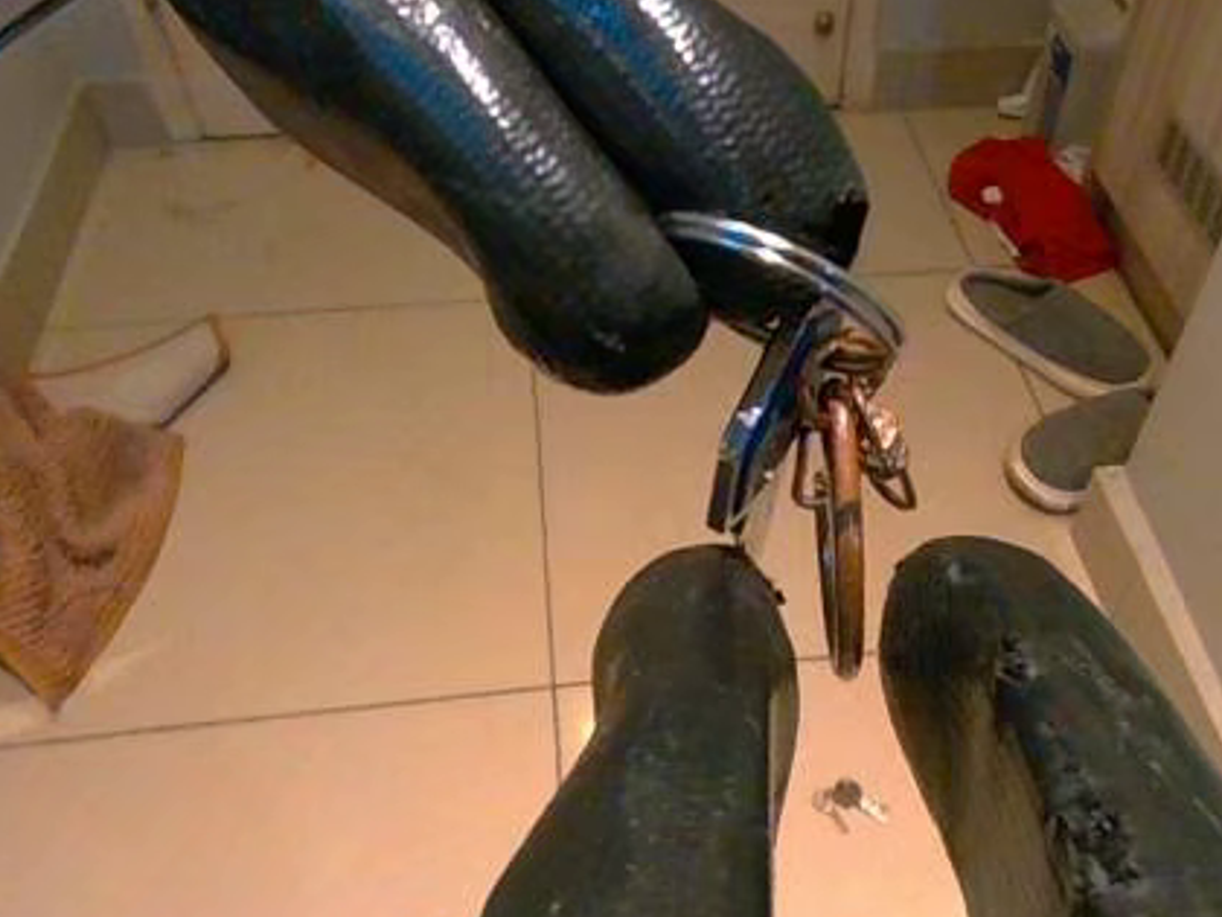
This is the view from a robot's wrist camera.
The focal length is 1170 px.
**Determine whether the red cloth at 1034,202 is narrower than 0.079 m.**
no

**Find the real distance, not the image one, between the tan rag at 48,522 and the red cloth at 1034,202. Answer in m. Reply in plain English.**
My estimate is 1.02 m.

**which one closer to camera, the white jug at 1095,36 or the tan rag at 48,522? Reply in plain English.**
The tan rag, I think.

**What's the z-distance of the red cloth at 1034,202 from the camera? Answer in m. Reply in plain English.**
Somewhere near 1.26 m.

